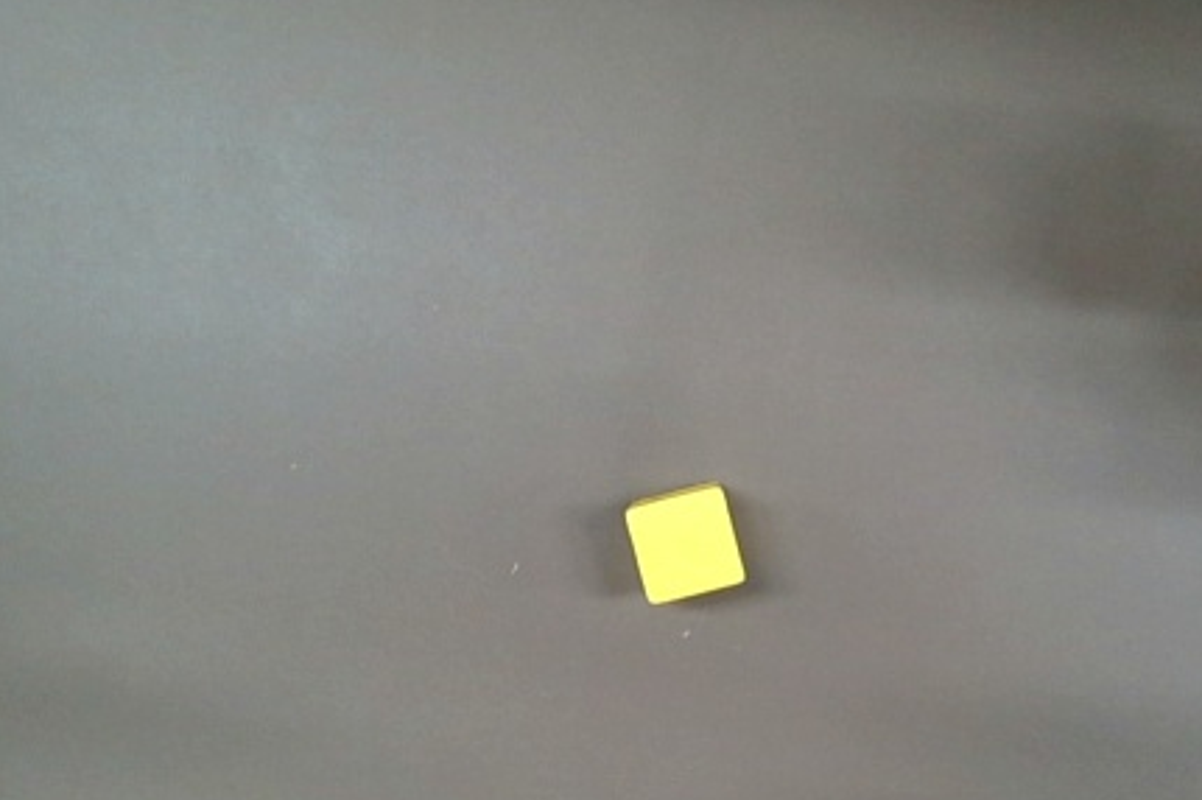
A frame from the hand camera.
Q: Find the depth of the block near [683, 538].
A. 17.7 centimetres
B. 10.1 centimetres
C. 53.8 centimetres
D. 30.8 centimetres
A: C
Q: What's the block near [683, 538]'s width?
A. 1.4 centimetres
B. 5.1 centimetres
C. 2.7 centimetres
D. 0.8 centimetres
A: B
